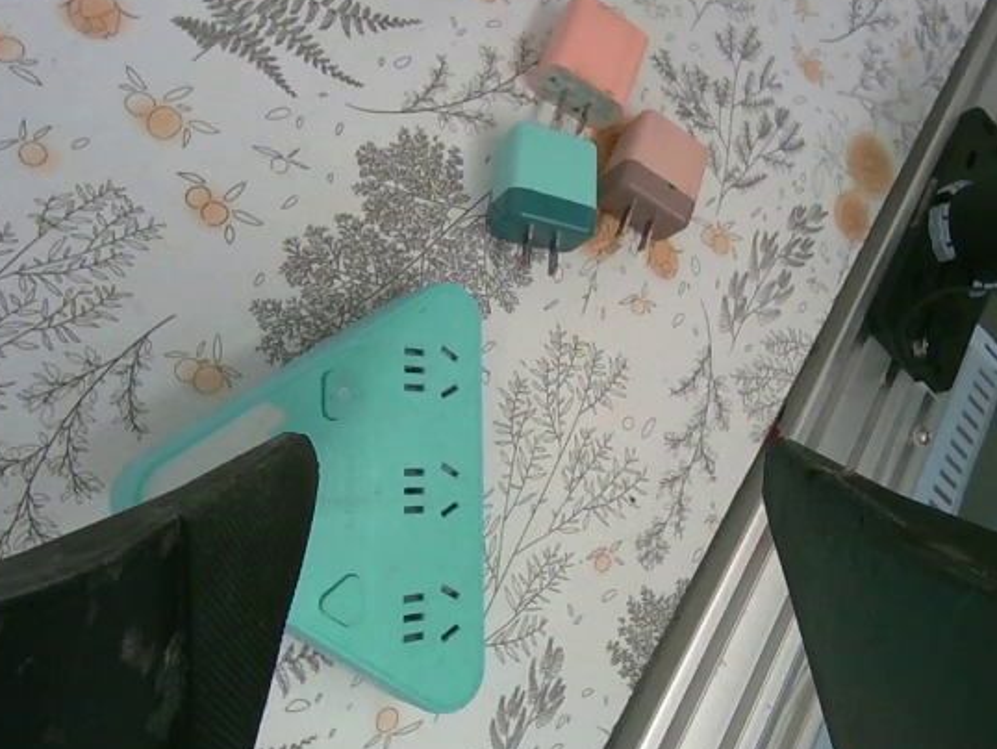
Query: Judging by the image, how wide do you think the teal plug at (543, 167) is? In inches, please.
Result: About 1.7 inches across.
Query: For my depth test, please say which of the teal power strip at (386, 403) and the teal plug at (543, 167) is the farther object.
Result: The teal plug is deeper.
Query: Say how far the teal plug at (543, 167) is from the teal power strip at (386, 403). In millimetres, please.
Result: Best guess: 122 millimetres.
